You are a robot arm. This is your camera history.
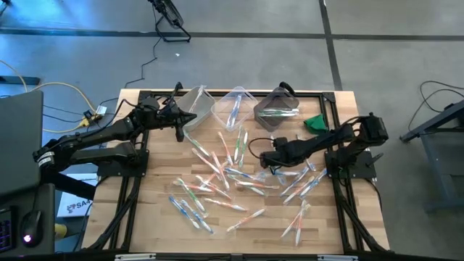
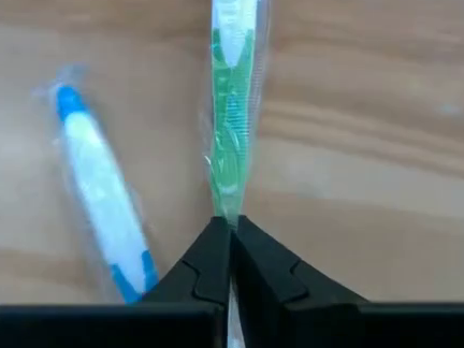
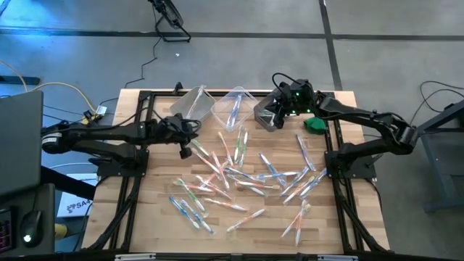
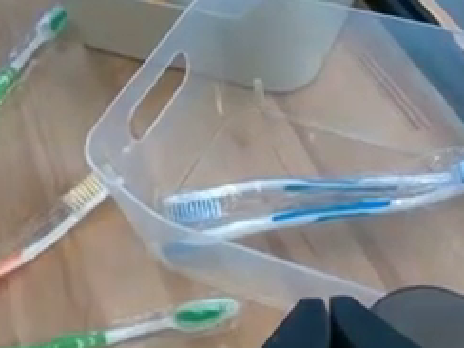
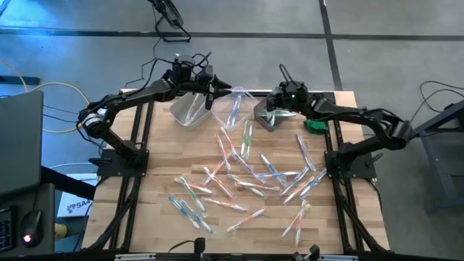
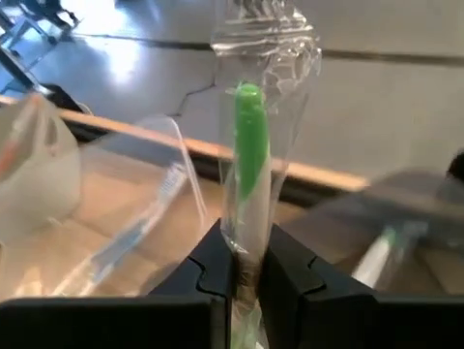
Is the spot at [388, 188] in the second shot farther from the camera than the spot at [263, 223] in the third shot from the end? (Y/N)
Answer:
N
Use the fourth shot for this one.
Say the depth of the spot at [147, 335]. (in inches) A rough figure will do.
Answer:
12
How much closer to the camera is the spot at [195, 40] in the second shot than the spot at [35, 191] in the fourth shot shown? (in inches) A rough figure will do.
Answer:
10
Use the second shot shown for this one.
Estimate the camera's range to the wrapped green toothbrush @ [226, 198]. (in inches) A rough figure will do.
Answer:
4
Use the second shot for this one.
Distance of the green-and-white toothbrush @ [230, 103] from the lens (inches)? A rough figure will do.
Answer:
4
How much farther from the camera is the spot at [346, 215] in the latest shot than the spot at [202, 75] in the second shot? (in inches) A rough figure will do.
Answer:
5
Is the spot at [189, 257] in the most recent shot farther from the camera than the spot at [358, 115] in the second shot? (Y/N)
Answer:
N
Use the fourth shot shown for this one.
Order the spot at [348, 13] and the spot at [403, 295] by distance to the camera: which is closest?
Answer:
spot at [403, 295]
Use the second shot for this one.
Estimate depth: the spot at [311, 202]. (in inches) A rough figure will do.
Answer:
4
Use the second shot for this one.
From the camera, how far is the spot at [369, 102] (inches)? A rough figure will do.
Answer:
4
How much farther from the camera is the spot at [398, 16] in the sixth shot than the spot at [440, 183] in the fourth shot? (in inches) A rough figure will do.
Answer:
56
